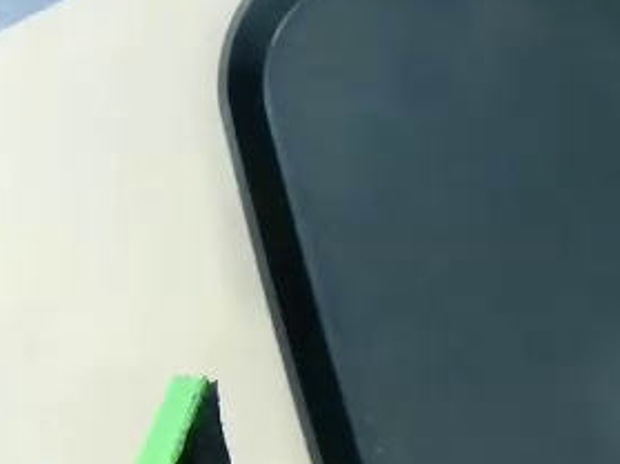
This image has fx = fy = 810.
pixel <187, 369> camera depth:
0.298 m
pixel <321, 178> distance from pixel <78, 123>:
0.112 m
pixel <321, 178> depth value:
0.289 m
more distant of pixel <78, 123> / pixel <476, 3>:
pixel <78, 123>
